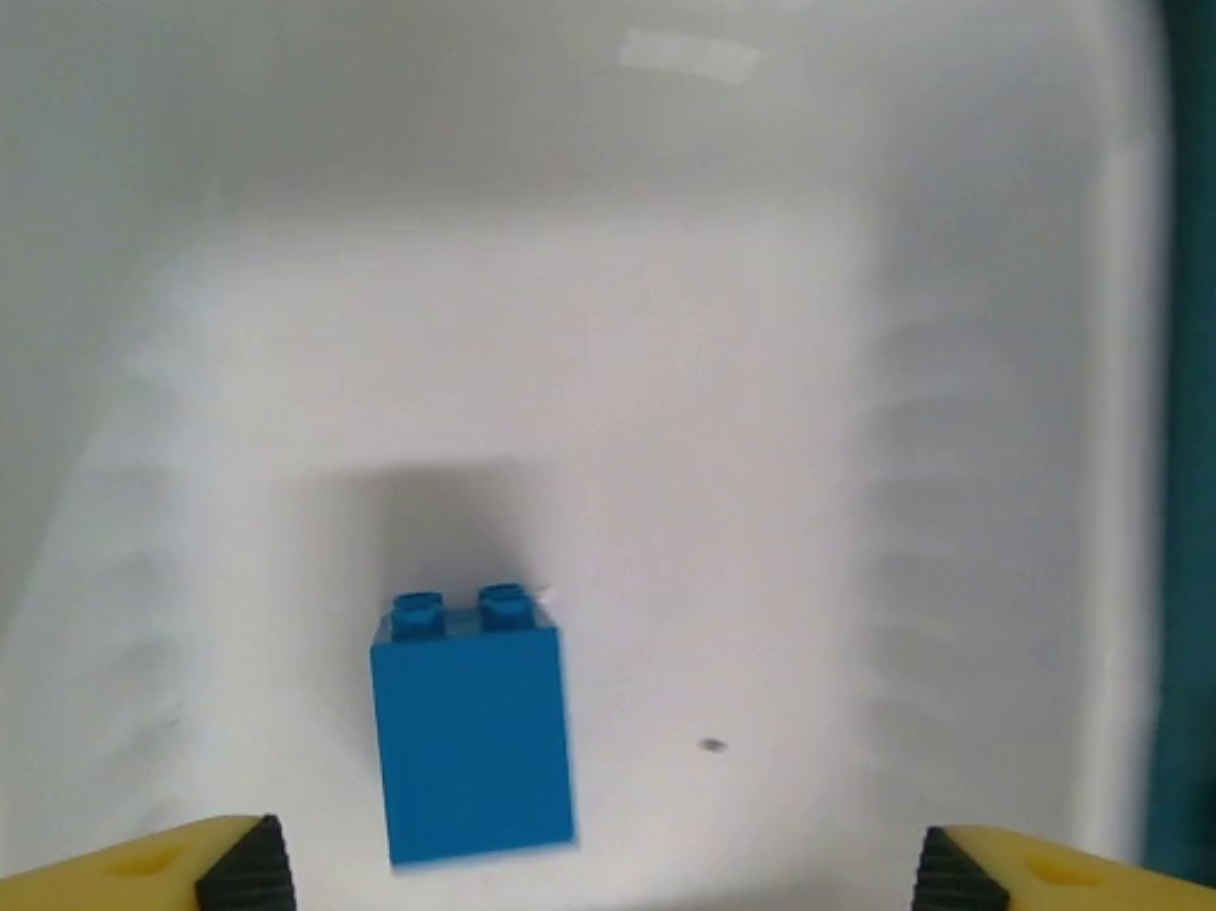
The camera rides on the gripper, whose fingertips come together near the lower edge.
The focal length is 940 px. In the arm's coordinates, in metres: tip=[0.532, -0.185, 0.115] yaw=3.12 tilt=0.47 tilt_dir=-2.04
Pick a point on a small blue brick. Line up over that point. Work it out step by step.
Small blue brick: pixel (464, 677)
Going straight down, the gripper lands at: (521, 719)
Offset right in the image ≈ -0.009 m
Offset up in the image ≈ 0.007 m
Image right, in the arm's axes = (cos(yaw), sin(yaw)) = (cos(3.12), sin(3.12)) = (-1.000, 0.022)
Image up, in the arm's axes = (-sin(yaw), cos(yaw)) = (-0.022, -1.000)
Move = offset right × image right + offset up × image up = -0.009 × (-1.000, 0.022) + 0.007 × (-0.022, -1.000) = (0.009, -0.007) m
Target = tip + move = (0.532, -0.185) + (0.009, -0.007) = (0.541, -0.192) m
Length of the move = √(0.009² + (-0.007)²) = 0.011 m
Lined up already (within 0.02 m)? 0.011 < 0.02, so yes
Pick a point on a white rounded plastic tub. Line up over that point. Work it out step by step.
White rounded plastic tub: pixel (684, 288)
Going straight down, the gripper lands at: (521, 719)
Offset right in the image ≈ 0.036 m
Offset up in the image ≈ 0.078 m
Image right, in the arm's axes = (cos(yaw), sin(yaw)) = (cos(3.12), sin(3.12)) = (-1.000, 0.022)
Image up, in the arm's axes = (-sin(yaw), cos(yaw)) = (-0.022, -1.000)
Move = offset right × image right + offset up × image up = 0.036 × (-1.000, 0.022) + 0.078 × (-0.022, -1.000) = (-0.038, -0.077) m
Target = tip + move = (0.532, -0.185) + (-0.038, -0.077) = (0.494, -0.262) m
Length of the move = √((-0.038)² + (-0.077)²) = 0.086 m
Lined up already (within 0.02 m)? 0.086 ≥ 0.02, so no
